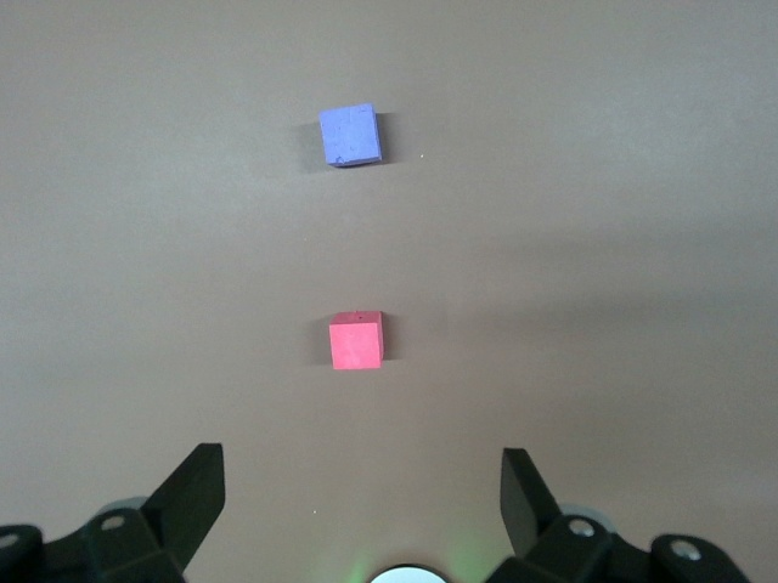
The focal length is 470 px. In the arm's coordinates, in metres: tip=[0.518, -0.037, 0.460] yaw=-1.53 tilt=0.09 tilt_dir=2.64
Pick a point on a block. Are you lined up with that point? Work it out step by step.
Block: at (349, 128)
Going straight down, the gripper lands at: (400, 286)
Offset right in the picture ≈ -0.052 m
Offset up in the picture ≈ 0.190 m
Picture right, in the arm's axes = (cos(yaw), sin(yaw)) = (cos(-1.53), sin(-1.53)) = (0.041, -0.999)
Picture up, in the arm's axes = (-sin(yaw), cos(yaw)) = (0.999, 0.041)
Move = offset right * picture right + offset up * picture up = -0.052 * (0.041, -0.999) + 0.190 * (0.999, 0.041) = (0.188, 0.060) m
Target = tip + move = (0.518, -0.037) + (0.188, 0.060) = (0.706, 0.023) m
Length of the move = sqrt(0.188^2 + 0.060^2) = 0.197 m
Lined up (within 0.02 m)? 0.197 >= 0.02, so no
